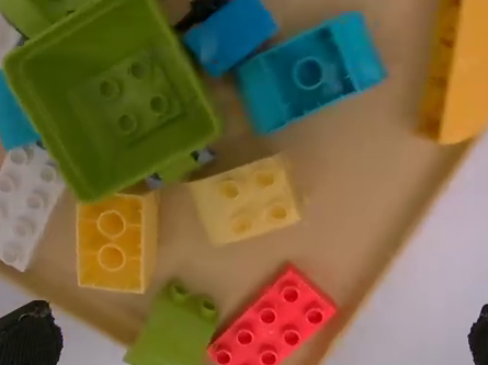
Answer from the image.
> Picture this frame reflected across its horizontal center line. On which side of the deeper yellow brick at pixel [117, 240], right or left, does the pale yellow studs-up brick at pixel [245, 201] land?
right
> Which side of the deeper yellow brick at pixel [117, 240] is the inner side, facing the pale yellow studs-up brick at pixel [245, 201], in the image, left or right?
right
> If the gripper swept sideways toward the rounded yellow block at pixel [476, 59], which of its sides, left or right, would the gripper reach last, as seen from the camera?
right
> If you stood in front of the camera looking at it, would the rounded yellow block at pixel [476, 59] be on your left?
yes
